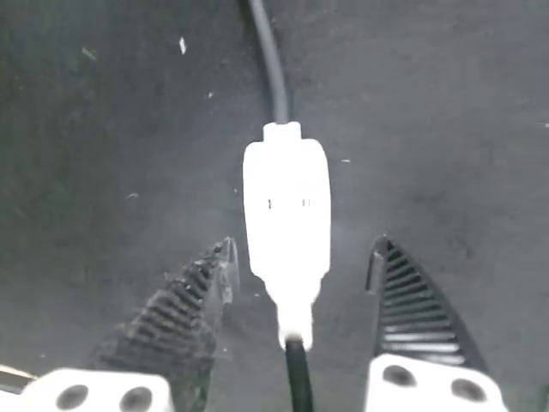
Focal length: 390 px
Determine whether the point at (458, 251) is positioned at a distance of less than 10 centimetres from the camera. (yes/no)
No
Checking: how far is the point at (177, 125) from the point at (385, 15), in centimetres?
Around 7.8 centimetres
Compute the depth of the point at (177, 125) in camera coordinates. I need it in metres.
Around 0.139 metres
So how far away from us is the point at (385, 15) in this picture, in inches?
Around 5.0 inches
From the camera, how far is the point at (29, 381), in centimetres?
Around 18.7 centimetres
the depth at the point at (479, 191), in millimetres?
Around 153 millimetres
